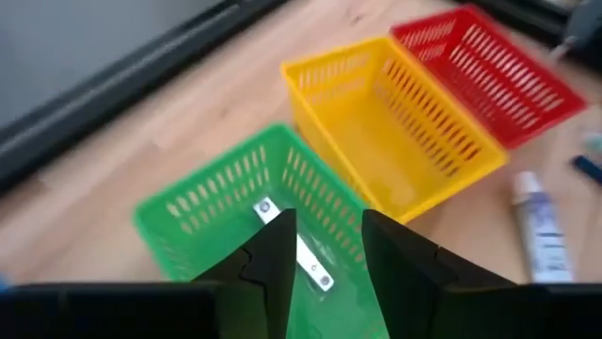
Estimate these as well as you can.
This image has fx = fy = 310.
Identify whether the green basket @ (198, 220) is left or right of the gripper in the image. left
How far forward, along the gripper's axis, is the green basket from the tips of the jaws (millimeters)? approx. 95 millimetres
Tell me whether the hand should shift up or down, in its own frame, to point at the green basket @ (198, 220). down
